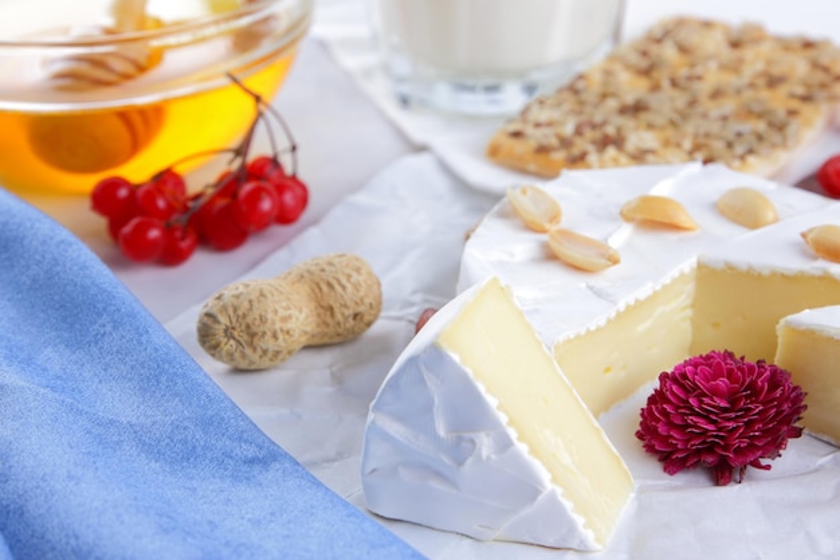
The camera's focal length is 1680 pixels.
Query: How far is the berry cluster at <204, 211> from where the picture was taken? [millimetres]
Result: 421
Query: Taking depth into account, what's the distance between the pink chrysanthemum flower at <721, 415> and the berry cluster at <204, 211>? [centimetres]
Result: 14.9
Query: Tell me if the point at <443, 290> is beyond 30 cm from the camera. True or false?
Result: True.
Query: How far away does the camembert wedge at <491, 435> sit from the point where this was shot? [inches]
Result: 12.4
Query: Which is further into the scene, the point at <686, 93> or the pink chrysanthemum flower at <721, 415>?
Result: point at <686, 93>
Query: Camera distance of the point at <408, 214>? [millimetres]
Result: 442
